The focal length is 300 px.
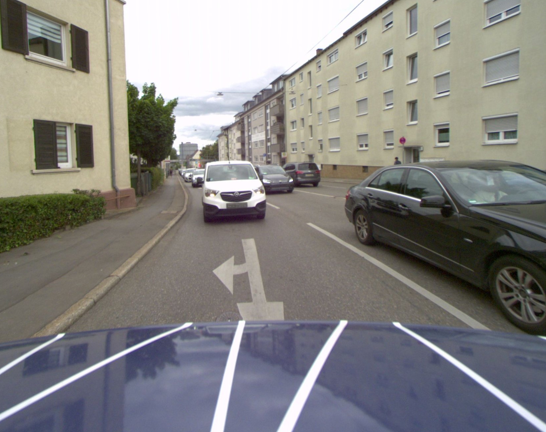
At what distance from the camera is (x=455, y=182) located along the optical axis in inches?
175

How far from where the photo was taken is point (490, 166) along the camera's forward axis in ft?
52.5

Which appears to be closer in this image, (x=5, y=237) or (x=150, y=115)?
(x=5, y=237)

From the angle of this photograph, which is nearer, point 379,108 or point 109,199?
point 109,199

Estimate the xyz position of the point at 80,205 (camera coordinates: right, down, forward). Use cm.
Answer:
(-466, -23, 685)

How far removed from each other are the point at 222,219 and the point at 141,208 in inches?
240

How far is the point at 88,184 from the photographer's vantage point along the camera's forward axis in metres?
8.69

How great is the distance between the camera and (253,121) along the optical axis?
189 feet

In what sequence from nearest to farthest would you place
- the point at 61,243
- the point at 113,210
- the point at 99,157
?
the point at 61,243 → the point at 99,157 → the point at 113,210

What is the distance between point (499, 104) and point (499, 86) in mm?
873

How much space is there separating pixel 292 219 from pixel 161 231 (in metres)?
3.80

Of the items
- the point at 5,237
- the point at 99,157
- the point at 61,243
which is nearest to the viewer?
the point at 5,237

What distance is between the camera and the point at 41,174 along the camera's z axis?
23.9 feet

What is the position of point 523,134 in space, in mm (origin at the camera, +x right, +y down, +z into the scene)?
(11133, -3761, 14359)

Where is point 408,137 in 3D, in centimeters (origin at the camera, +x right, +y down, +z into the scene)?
(896, -531, 2067)

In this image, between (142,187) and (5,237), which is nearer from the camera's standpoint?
(5,237)

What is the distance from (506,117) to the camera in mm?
14940

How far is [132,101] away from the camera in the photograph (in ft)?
42.6

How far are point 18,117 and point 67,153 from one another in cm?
164

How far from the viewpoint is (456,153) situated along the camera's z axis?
57.8ft

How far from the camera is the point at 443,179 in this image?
4.49 metres

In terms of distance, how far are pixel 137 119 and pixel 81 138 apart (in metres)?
5.76

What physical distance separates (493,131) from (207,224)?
50.1 ft
